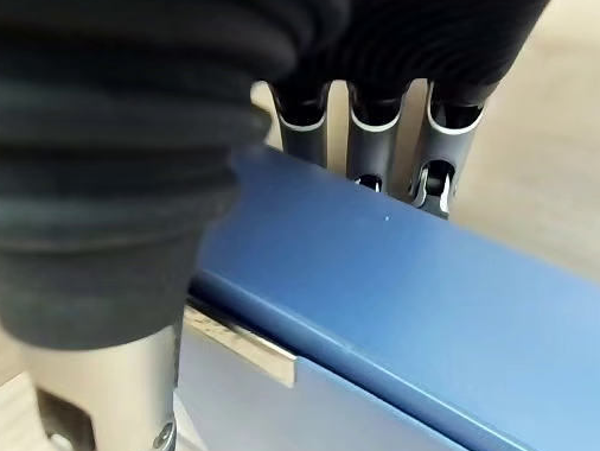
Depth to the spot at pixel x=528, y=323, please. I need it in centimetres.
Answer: 8.4 centimetres
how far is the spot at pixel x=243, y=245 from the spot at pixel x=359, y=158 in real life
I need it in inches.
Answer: 2.5 inches
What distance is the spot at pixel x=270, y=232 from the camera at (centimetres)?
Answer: 9.7 centimetres
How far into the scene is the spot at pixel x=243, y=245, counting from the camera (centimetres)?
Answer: 9.3 centimetres
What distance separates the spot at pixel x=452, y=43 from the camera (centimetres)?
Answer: 8.0 centimetres
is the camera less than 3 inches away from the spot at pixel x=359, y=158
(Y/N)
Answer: N
